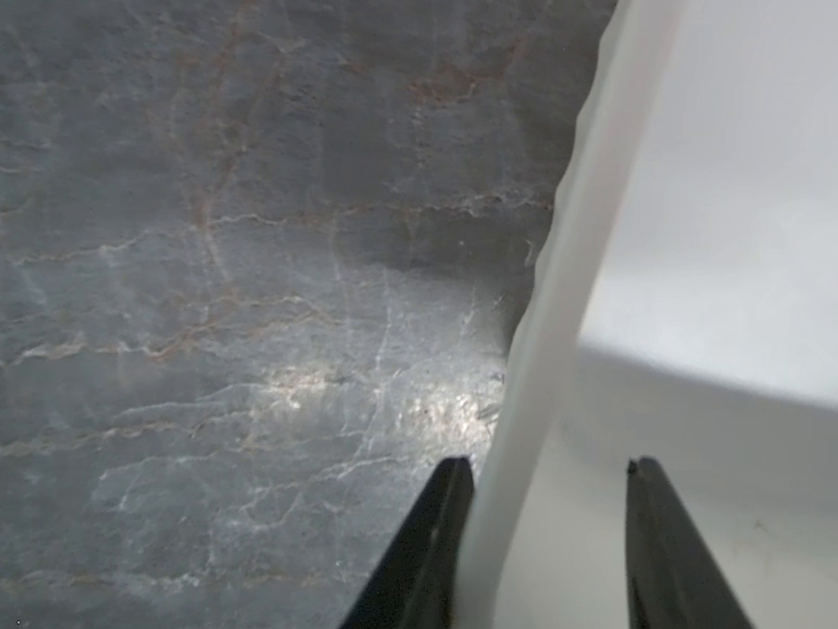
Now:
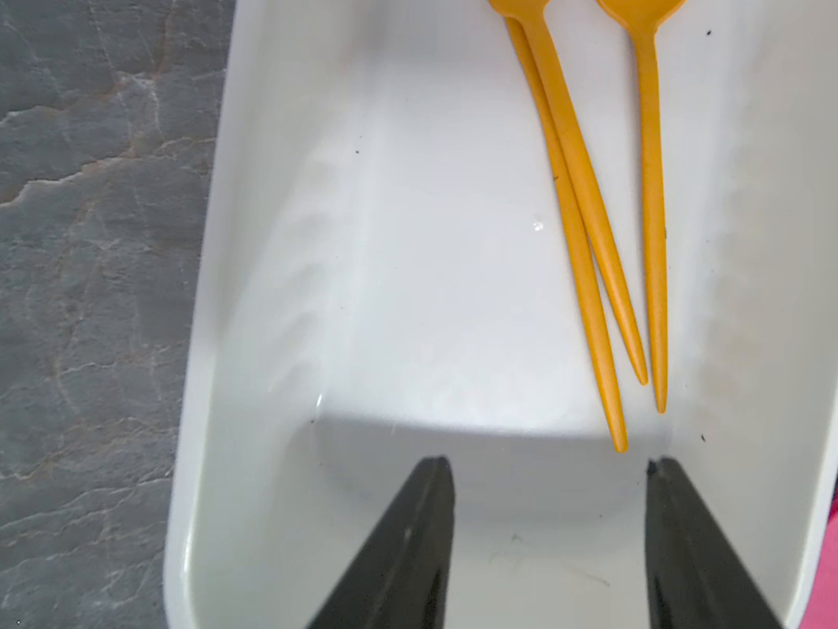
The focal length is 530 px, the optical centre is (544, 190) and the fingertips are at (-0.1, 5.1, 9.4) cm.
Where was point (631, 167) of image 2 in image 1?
out of view
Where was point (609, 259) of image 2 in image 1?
out of view
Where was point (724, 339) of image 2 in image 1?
out of view
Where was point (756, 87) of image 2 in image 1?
out of view
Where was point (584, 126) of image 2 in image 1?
out of view
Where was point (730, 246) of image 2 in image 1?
out of view
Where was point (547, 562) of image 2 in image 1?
[802, 563]
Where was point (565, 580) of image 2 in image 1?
[833, 593]
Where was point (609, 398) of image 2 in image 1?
out of view
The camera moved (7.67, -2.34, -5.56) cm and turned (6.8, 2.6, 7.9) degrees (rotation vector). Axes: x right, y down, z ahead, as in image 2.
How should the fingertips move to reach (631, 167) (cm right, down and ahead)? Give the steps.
In image 1: out of view, so can't triangulate
Depth by eye ≈ 19.5 cm
Right of the camera = (x − centre x) × depth / focal length = (631 − 544) × 19.5 / 530 = 3.2 cm
Down from the camera = (y − centre y) × depth / focal length = (167 − 190) × 19.5 / 530 = -0.8 cm
Offset = (right, down, depth) − fingertips = (3.2, -0.8, 19.5) − (-0.1, 5.1, 9.4) = (3.3, -5.9, 10.1) cm
Between the fingers? no
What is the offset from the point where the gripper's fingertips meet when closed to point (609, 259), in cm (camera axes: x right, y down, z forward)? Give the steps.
In image 1: out of view, so can't triangulate
Depth by eye ≈ 18.9 cm
Right of the camera ≈ 2.3 cm
Down from the camera ≈ 2.3 cm
Offset = (right, down, depth) − fingertips = (2.3, 2.3, 18.9) − (-0.1, 5.1, 9.4) = (2.4, -2.8, 9.5) cm
Between the fingers? no
